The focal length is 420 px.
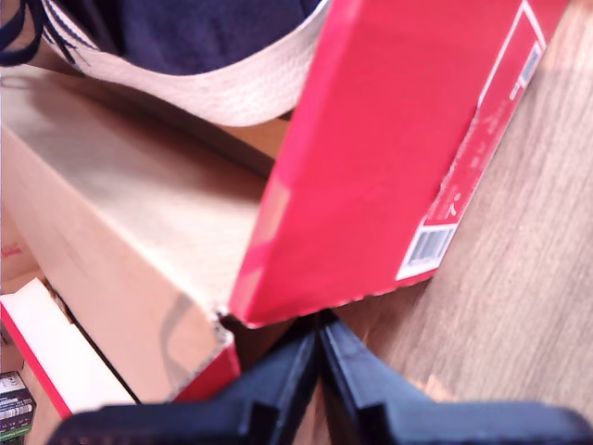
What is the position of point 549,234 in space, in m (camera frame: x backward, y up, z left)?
(-0.150, -0.001, -0.086)

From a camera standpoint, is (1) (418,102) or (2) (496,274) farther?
(2) (496,274)

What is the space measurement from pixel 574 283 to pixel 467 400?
6.1cm

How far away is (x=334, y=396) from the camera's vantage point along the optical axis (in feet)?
0.330

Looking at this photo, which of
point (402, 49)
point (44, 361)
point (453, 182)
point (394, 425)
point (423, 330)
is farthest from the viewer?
point (44, 361)

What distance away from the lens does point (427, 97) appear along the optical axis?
9.4 cm

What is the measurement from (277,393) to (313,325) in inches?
1.38

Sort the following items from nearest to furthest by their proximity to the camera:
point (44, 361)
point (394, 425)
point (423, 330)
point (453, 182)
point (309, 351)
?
point (394, 425) → point (309, 351) → point (453, 182) → point (423, 330) → point (44, 361)

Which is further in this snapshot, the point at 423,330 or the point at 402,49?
the point at 423,330

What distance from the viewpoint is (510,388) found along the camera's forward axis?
157 mm

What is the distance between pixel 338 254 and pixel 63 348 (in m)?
0.301

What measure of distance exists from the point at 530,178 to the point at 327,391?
0.350 feet

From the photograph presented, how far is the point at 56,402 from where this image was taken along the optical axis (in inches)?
11.17

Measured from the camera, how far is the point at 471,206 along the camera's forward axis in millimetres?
166

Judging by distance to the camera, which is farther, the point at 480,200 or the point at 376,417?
the point at 480,200

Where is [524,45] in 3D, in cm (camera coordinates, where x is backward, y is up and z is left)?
(-12.5, 5.5, -6.5)

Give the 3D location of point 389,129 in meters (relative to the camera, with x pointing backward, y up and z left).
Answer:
(-0.088, 0.022, -0.017)

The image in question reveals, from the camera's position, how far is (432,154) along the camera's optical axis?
0.110 m

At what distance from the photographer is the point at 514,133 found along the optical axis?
157 millimetres

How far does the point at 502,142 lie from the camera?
160 millimetres

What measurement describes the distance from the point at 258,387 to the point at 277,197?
0.039m

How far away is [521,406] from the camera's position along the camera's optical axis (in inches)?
2.22
